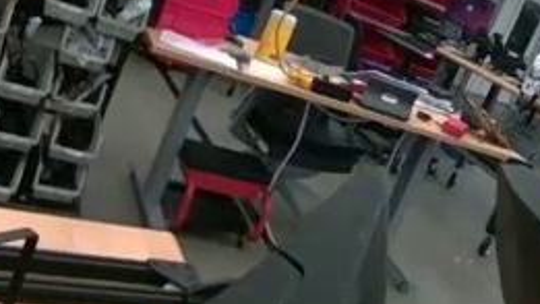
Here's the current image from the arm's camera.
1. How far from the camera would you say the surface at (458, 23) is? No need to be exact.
Roughly 4.85m.
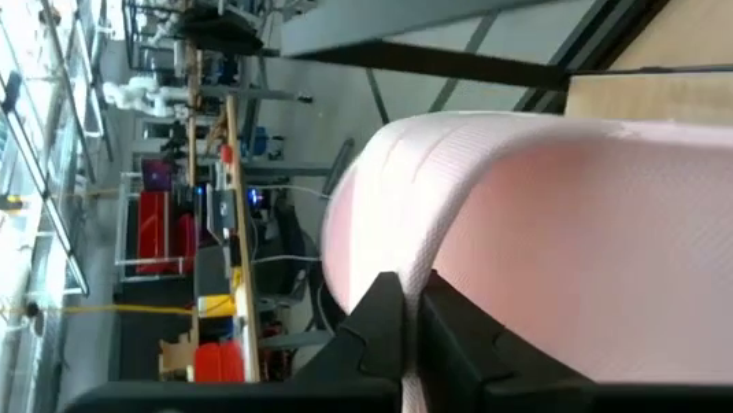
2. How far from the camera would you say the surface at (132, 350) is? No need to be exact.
Roughly 4.39m.
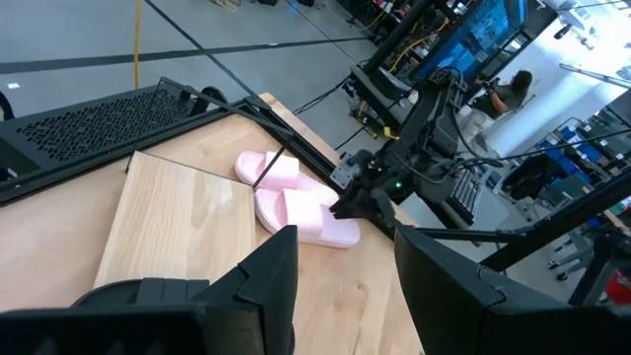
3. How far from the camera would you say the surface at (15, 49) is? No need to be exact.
Roughly 1.61m.
